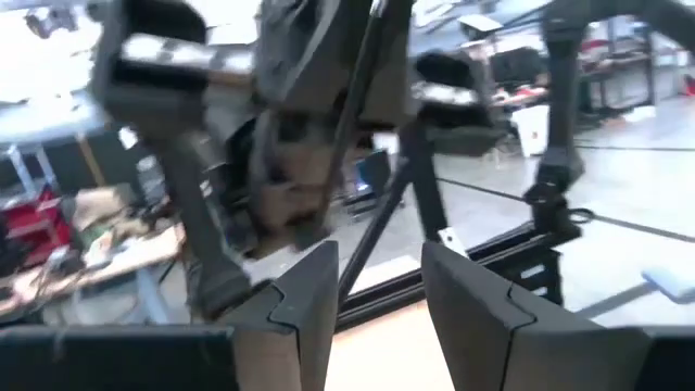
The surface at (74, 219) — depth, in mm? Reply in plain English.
Along the camera's viewing axis, the surface at (74, 219) is 2584 mm out.
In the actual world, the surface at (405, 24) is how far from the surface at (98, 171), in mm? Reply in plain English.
Between the surface at (405, 24) and the surface at (98, 171), the distance is 4859 mm.
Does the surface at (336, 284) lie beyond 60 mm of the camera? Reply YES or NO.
YES.
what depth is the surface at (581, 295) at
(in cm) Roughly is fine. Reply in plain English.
From the viewpoint of this photo, the surface at (581, 295) is 179 cm away.
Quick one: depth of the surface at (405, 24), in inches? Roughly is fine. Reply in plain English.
Along the camera's viewing axis, the surface at (405, 24) is 5 in out.
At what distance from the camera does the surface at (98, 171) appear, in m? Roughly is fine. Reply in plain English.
From where the picture was taken, the surface at (98, 171) is about 4.00 m away.
